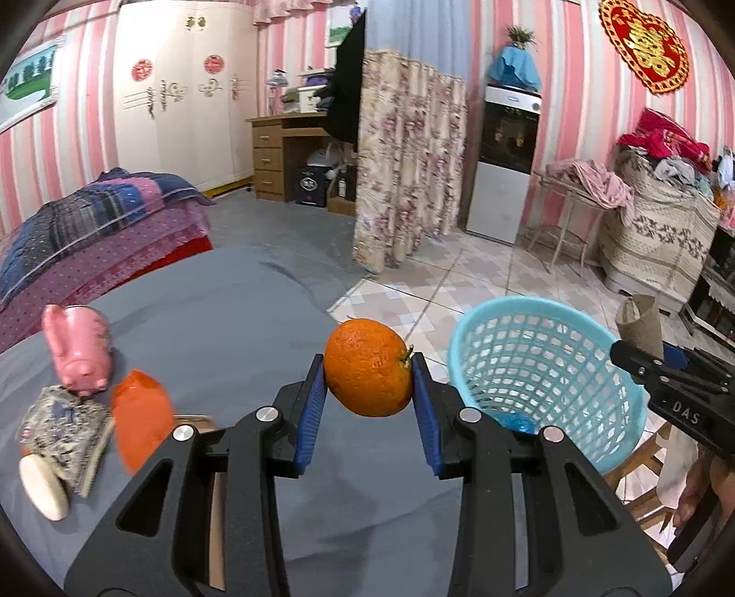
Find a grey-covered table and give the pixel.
[257, 321]
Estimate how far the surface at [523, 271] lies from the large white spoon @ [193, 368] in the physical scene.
I can't spot any large white spoon.
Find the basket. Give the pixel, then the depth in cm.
[468, 335], 29.9 cm
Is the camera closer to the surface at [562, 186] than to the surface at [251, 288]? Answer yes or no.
no
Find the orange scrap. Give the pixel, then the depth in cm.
[139, 420], 15.9 cm
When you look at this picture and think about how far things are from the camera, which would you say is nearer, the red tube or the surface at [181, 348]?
This photo doesn't show any red tube.
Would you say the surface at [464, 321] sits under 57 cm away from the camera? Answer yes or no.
yes
